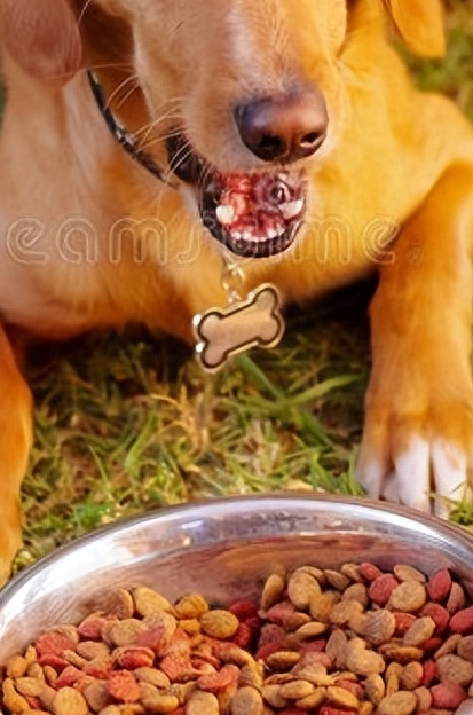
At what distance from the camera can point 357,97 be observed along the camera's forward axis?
3.72 meters

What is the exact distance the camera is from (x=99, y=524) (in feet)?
11.8

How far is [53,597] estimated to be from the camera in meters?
3.10

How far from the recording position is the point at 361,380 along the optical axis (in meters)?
3.90

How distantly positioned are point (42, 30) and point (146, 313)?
0.62 meters

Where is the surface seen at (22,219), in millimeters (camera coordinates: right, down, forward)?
(-412, -265, 3853)

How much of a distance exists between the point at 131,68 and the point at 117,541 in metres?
0.87

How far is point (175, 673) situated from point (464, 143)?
5.01 ft

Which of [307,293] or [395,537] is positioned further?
[307,293]

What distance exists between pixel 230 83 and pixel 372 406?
78 centimetres

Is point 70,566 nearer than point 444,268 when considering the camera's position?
Yes

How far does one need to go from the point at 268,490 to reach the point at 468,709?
2.96 ft

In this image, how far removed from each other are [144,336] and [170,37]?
93cm

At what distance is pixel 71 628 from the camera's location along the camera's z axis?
3.10m

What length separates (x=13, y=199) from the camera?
3.88m

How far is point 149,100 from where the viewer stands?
3401 mm

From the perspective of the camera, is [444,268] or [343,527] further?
[444,268]

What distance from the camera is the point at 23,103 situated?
391 centimetres

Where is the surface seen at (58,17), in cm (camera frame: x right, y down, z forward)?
(-31, -59, 345)

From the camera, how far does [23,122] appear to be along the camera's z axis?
3900 mm

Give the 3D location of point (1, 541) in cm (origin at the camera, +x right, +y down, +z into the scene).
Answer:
(-40, 31, 347)
